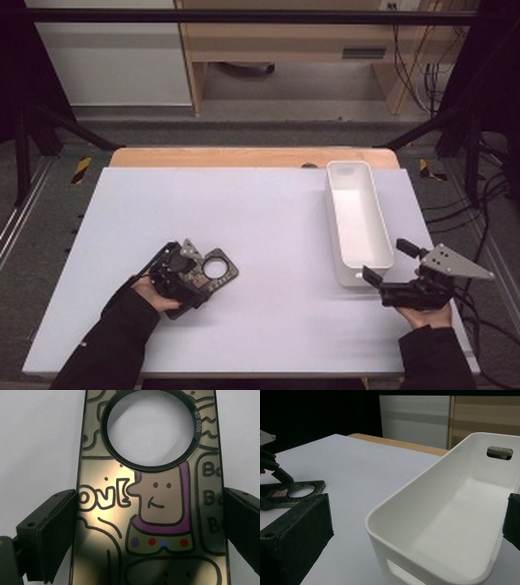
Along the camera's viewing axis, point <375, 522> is 0.164 metres out.
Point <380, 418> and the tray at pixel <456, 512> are 1.594 metres apart.
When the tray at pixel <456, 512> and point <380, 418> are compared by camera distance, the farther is point <380, 418>.
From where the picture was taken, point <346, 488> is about 0.370 metres away.
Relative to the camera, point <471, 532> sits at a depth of 0.238 metres.
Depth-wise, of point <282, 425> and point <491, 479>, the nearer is point <491, 479>.
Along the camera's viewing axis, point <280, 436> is 1.146 metres out.
